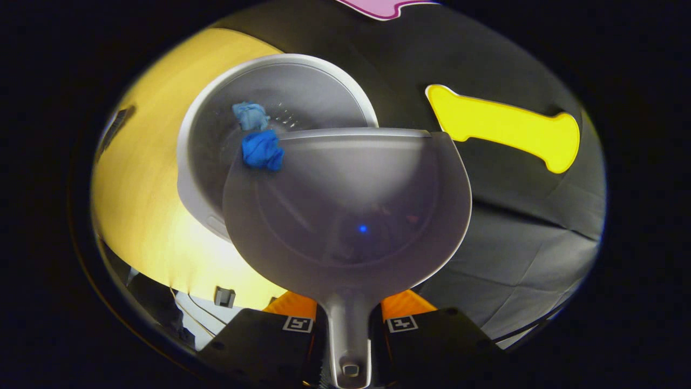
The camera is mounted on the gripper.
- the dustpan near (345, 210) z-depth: 159 mm
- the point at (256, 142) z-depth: 136 mm
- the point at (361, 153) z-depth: 157 mm
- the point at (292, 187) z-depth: 159 mm
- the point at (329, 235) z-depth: 151 mm
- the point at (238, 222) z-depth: 119 mm
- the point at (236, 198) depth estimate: 129 mm
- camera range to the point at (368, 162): 158 mm
